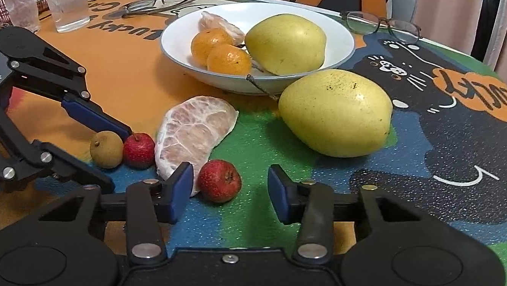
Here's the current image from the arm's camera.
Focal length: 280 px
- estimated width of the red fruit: 25mm
